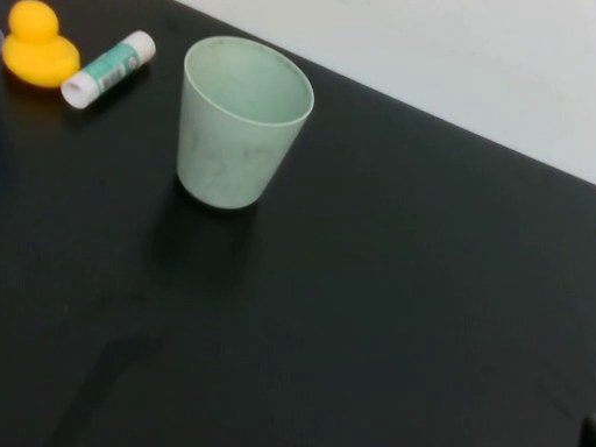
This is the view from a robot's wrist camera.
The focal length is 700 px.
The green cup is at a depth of 39.6 cm.
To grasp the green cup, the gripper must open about 7.3 cm.
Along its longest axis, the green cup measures 10.6 cm.
